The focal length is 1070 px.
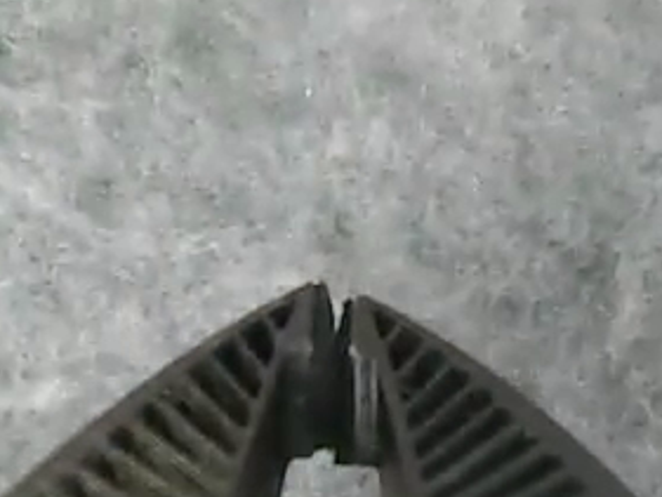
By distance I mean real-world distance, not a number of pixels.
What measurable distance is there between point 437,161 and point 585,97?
27mm

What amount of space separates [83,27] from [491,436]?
9.2 cm

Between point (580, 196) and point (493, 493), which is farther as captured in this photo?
point (580, 196)

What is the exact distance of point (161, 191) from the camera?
0.158 m

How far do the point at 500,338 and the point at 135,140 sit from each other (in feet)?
0.202

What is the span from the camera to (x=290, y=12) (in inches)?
6.47

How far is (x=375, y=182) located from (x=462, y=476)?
0.069m

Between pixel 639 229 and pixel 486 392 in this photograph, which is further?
pixel 639 229

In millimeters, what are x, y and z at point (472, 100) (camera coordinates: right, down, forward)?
(22, -23, 165)

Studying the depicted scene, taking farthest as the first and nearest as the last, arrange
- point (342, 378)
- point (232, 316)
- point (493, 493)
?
1. point (232, 316)
2. point (342, 378)
3. point (493, 493)

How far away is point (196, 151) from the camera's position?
0.160 meters

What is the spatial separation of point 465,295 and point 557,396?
0.020m

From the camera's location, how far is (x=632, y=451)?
15.9 cm

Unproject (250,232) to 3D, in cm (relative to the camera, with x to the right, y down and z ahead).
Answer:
(-1.2, -0.2, 15.8)

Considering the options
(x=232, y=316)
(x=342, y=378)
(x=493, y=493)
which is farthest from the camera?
(x=232, y=316)

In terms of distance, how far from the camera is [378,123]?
0.163 m

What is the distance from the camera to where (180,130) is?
160mm

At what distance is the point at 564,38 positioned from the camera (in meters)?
0.168

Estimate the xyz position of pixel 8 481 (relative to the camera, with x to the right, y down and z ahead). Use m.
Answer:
(-0.043, 0.031, 0.151)

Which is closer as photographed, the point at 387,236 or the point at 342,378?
the point at 342,378

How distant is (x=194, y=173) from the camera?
0.159 m

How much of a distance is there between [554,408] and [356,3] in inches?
2.70

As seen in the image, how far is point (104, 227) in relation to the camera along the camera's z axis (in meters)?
0.156
